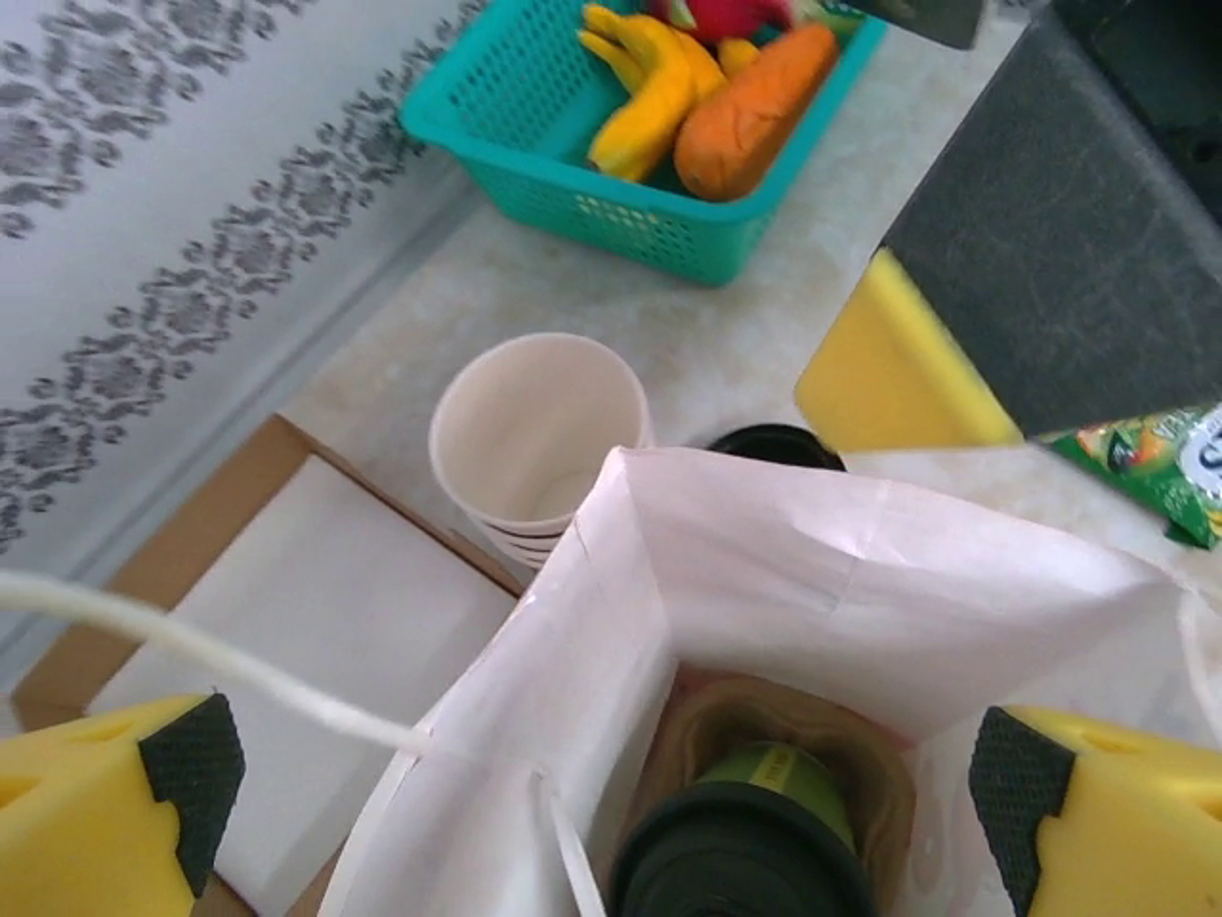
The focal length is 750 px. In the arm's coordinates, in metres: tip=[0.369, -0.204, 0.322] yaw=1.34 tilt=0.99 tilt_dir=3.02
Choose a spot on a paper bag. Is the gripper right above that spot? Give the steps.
Paper bag: at (860, 574)
Going straight down, the gripper lands at: (705, 854)
Error right in the image ≈ 0.049 m
Error up in the image ≈ 0.053 m
Image right, in the arm's axes = (cos(yaw), sin(yaw)) = (cos(1.34), sin(1.34)) = (0.229, 0.973)
Image up, in the arm's axes = (-sin(yaw), cos(yaw)) = (-0.973, 0.229)
Move = error right · image right + error up · image up = 0.049 · (0.229, 0.973) + 0.053 · (-0.973, 0.229) = (-0.040, 0.060) m
New position = tip + move = (0.369, -0.204) + (-0.040, 0.060) = (0.329, -0.144) m
Length of the move = √((-0.040)² + 0.060²) = 0.072 m
Lined up (within 0.02 m)? 0.072 ≥ 0.02, so no
